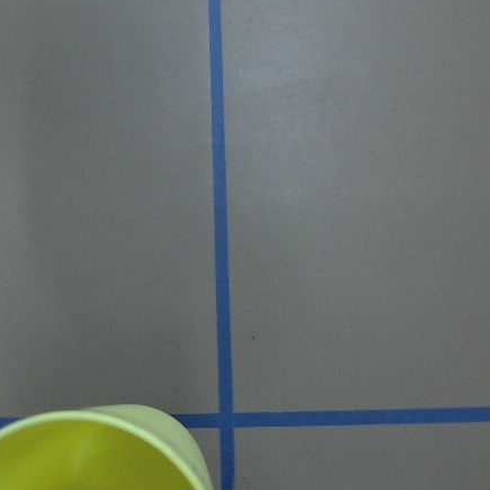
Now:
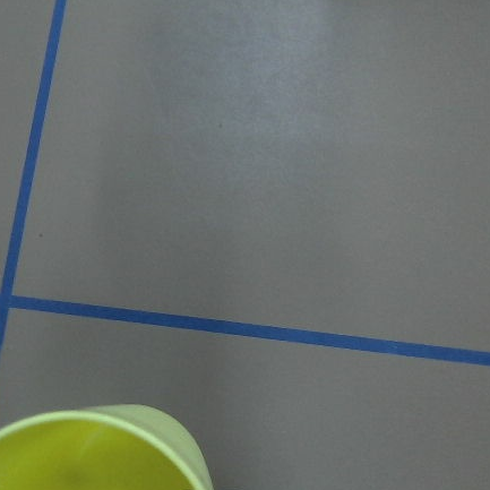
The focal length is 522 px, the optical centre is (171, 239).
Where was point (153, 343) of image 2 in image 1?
[431, 446]
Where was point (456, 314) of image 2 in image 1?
out of view
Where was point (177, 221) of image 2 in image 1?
[421, 300]
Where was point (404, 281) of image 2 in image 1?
out of view
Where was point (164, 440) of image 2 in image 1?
moved
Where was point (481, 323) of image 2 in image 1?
out of view
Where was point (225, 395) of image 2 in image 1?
out of view
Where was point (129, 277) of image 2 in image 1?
[383, 374]
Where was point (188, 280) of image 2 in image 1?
[452, 365]
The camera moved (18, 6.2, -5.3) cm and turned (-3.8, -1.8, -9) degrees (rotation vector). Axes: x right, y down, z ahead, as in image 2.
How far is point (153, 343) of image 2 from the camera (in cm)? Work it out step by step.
In image 1: (431, 446)
Lens distortion: small
Without the rotation = (431, 446) rotated by (3.8, 1.8, 9) degrees = (412, 448)
Parallax in x = 412 − 153 = 259 px
Pixels from centre = 412 − 171 = 241 px
Depth = (focal length × move right − pixels from centre × move ahead) / parallax = (522 × 18 − 241 × (-5.3)) / 259 = (9396 − (-1277.3)) / 259 = 10673.3 / 259 = 41.2 cm
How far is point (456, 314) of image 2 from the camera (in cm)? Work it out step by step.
In image 1: out of view, so can't triangulate
Estimated depth ≈ 39.6 cm
